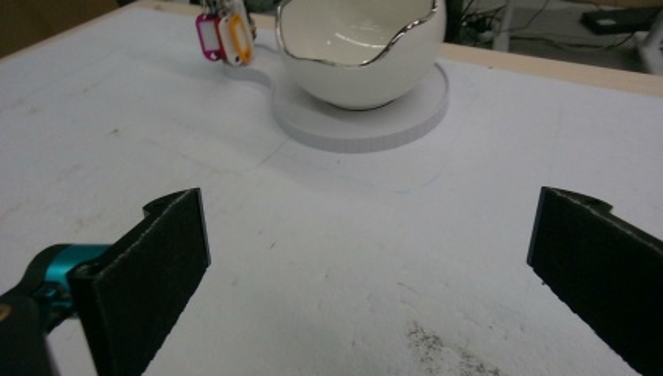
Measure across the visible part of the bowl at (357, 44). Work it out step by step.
Physical size: about 11.9 cm
Opposite edges: (280, 54), (437, 54)
Size in the image = 437 - 280 = 157 px
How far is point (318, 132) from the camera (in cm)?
27.9
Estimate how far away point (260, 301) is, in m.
0.197
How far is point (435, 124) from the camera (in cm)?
29.0
